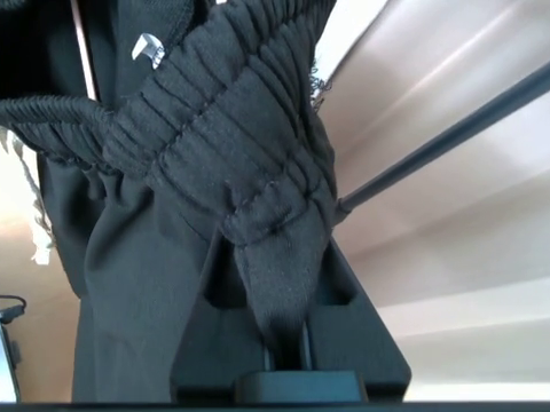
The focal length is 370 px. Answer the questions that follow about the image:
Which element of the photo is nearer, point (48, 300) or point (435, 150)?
point (435, 150)

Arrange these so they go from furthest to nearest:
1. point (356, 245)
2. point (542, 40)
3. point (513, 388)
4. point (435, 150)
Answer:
1. point (356, 245)
2. point (513, 388)
3. point (542, 40)
4. point (435, 150)

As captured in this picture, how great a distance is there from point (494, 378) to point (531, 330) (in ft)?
0.433

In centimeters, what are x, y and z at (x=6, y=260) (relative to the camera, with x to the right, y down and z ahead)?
(-76.4, 15.5, 96.8)

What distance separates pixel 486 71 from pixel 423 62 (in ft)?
0.348

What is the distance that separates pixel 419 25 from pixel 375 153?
9.56 inches

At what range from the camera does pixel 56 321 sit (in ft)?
3.191

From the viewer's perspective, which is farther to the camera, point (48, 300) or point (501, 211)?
point (48, 300)

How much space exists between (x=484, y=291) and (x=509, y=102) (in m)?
0.411

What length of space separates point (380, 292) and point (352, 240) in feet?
0.453

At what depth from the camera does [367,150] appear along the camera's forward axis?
782mm

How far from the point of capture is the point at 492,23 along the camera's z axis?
56.0cm

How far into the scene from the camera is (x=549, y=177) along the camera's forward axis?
54.0 centimetres

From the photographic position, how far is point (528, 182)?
0.562 m

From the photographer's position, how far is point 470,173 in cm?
61.9

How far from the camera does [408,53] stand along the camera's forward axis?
0.636m

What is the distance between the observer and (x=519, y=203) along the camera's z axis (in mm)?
577

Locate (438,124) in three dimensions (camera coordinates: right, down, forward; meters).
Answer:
(0.264, -0.134, 0.632)

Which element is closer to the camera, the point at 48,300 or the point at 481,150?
the point at 481,150

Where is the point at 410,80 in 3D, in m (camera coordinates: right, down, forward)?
(0.237, -0.222, 0.678)

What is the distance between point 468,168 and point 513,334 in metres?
0.277

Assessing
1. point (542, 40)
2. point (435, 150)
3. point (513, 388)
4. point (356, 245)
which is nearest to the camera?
point (435, 150)

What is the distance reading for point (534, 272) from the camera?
575 millimetres
